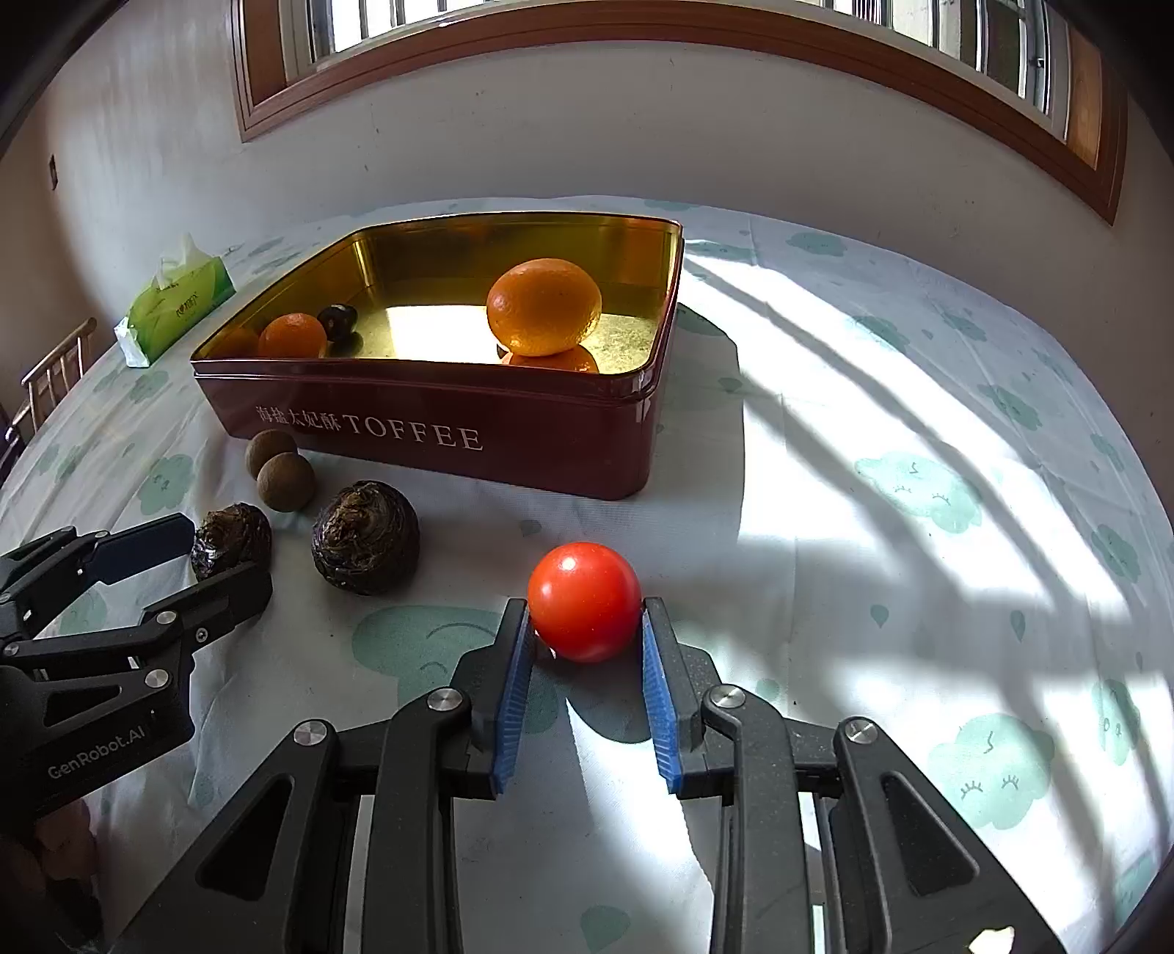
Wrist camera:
For a loop over y counting down from height-1 in top-left-origin pixel coordinates, which is reached first, the small dark fruit seen at (365, 544) or the orange seen at (544, 306)?
A: the small dark fruit B: the orange
A
For the orange seen at (544, 306) to have a smaller x coordinate than the small dark fruit seen at (365, 544), which way must the x-axis increase across the image: left or right?
A: left B: right
A
If a grasp were aimed at the exact centre of this view, on which side of the gripper would the small dark fruit seen at (365, 544) be, left or right?
A: right B: left
B
